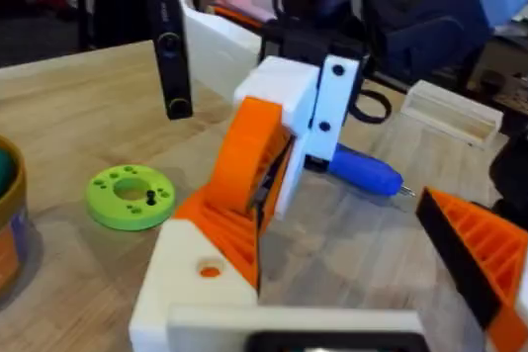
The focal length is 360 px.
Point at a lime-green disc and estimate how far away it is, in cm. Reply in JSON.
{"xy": [130, 191], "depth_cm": 39.3}
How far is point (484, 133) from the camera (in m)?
0.73
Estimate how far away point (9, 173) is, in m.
0.27
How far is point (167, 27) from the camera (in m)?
0.31
